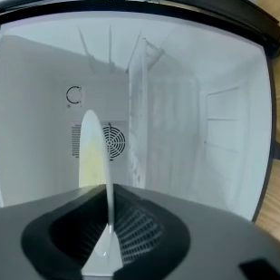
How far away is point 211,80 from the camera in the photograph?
296 millimetres

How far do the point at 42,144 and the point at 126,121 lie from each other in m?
0.197

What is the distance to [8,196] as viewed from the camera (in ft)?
0.425

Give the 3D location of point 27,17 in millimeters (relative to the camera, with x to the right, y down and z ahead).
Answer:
(-126, -143, 86)

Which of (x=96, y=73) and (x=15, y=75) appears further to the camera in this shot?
(x=96, y=73)

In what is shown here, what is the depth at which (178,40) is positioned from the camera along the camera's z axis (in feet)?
0.536

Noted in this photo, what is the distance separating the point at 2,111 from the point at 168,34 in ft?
0.789

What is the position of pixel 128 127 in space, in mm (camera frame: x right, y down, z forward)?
(-28, -31, 333)

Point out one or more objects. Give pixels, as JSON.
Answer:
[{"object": "plate", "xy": [91, 153]}]

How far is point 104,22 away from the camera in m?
0.119

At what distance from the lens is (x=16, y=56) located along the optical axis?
11.6cm

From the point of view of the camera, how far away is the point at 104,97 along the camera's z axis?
310 millimetres

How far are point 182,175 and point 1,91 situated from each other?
435 millimetres

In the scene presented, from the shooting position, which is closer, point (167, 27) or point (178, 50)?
point (167, 27)

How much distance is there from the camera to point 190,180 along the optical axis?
1.316ft

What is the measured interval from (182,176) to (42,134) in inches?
14.53

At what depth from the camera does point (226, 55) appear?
0.647 ft

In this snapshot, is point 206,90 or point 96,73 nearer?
point 96,73
